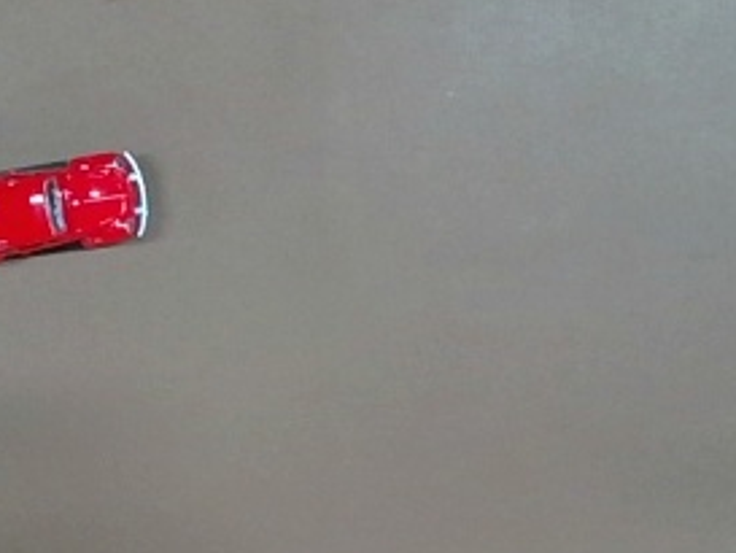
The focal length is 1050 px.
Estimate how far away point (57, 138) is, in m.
0.54
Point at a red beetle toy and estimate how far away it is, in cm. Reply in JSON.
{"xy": [33, 209], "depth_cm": 52.0}
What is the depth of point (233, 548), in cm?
57.0
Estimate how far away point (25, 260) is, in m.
0.55
